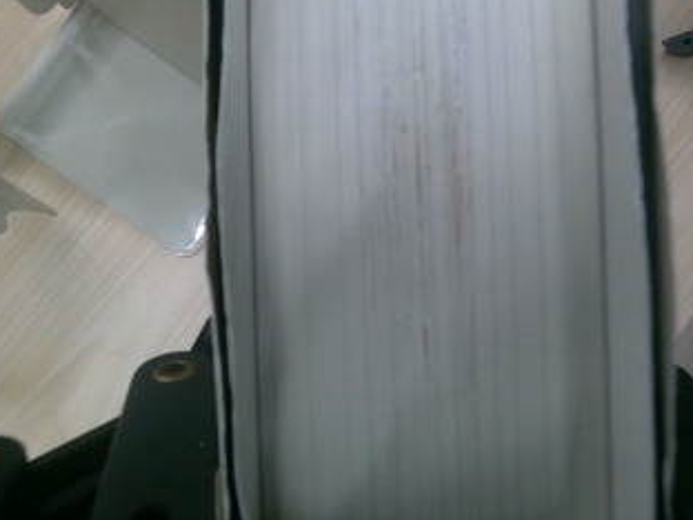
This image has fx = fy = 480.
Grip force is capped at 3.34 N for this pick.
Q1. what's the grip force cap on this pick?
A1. The grip force cap is 3.34 N.

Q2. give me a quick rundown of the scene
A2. A large pale object with fine lengthwise lines and brownish marks fills the middle of the view, with thin dark edges on both sides. Black gripper parts show at the bottom corners. Behind it is a light wood-grain surface with a clear plastic piece at the upper left.

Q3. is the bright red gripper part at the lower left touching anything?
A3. The gripper part at the lower left is black, not red, and it sits right beside the large object in the middle.

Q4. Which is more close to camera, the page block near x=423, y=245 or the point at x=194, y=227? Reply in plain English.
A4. Comparing the page block near x=423, y=245 with the point at x=194, y=227, the nearer to the camera is the page block near x=423, y=245.

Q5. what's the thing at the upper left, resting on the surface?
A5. a clear plastic piece with rounded corners

